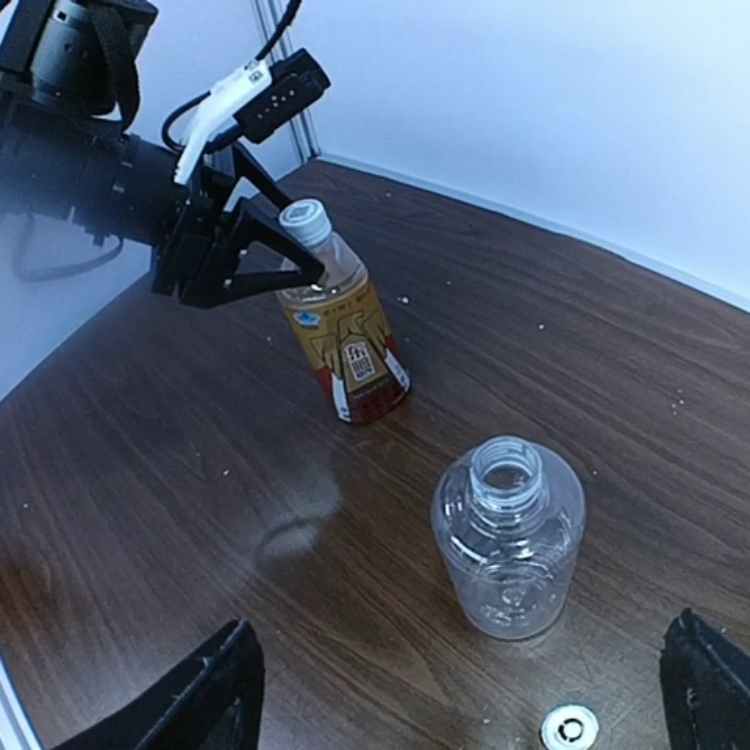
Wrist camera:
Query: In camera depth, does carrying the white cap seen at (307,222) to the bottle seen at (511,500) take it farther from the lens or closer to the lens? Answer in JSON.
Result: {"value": "closer"}
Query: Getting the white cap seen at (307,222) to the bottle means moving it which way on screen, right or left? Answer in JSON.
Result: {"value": "right"}
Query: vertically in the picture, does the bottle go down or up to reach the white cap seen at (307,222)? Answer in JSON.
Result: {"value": "up"}
